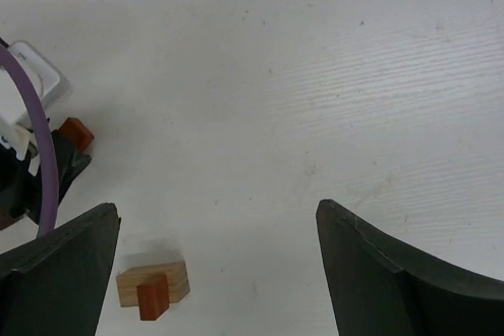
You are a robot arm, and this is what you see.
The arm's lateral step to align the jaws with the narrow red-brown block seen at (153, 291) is 0.059 m left.
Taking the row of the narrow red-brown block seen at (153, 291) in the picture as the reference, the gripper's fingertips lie above it.
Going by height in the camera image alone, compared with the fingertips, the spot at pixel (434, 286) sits lower.
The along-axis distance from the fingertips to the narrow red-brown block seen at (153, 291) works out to 0.047 m.
